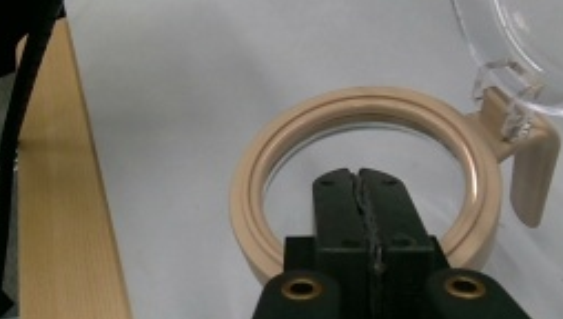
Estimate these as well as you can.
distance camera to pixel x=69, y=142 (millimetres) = 328
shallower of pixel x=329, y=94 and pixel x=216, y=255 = pixel x=329, y=94
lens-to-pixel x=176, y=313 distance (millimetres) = 229
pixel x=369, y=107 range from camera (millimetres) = 160
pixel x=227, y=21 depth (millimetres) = 375
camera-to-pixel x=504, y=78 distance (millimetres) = 149
